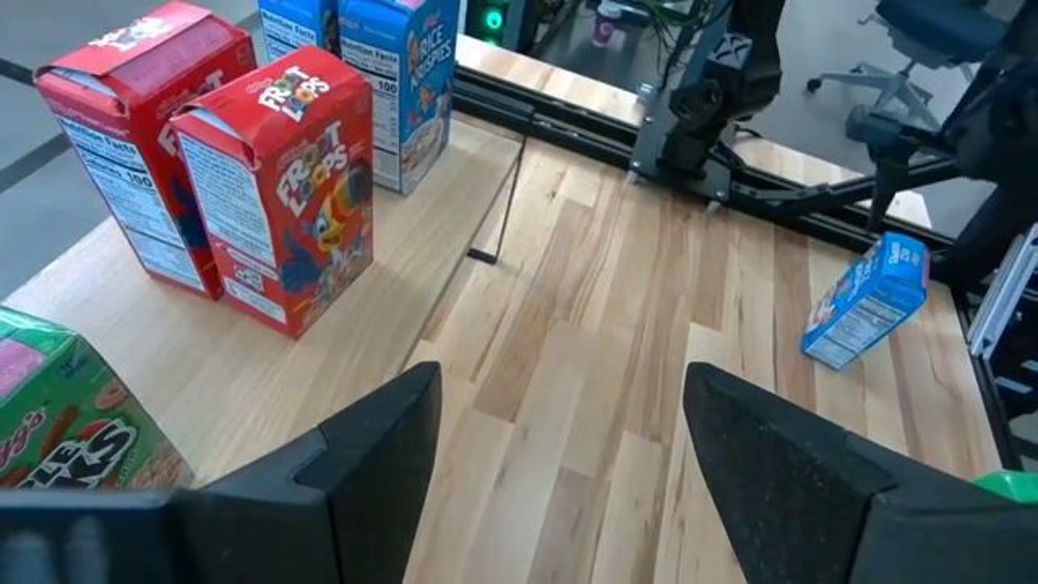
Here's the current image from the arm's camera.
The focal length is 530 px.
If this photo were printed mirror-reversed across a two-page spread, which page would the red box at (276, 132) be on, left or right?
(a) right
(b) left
a

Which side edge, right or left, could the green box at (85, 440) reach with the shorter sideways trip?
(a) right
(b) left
b

